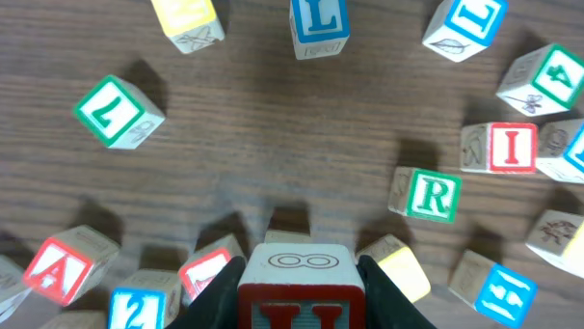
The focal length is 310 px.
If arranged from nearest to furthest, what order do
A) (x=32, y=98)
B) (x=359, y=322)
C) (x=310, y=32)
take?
1. (x=359, y=322)
2. (x=310, y=32)
3. (x=32, y=98)

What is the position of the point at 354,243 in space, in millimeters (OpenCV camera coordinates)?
(42, 53, 209)

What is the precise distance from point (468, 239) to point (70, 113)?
10.89 inches

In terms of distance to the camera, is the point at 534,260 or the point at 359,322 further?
the point at 534,260

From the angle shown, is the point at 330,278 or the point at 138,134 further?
the point at 138,134

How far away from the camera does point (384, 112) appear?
0.684ft

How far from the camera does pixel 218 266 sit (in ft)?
0.576

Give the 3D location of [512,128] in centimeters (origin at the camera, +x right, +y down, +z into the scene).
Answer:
(13.0, -2.1, 18.2)

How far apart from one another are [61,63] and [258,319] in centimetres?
21.3

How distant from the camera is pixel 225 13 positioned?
0.203 m

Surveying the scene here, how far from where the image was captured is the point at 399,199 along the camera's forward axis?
191 millimetres

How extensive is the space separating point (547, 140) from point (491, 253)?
0.083 metres

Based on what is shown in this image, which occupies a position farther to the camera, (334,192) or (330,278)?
(334,192)

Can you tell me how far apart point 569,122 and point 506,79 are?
4.5 cm

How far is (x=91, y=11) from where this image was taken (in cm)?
19.9

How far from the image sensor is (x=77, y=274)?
0.173m

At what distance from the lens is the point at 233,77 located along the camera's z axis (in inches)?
8.03

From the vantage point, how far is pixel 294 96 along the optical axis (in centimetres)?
20.6

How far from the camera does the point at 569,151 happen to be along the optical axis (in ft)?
0.600

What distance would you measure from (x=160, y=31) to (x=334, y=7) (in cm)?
11.2

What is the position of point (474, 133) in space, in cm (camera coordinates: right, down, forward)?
(11.5, -1.9, 19.5)

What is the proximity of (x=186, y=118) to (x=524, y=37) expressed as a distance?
0.236 metres

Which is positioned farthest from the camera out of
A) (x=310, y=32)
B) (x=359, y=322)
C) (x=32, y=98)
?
(x=32, y=98)
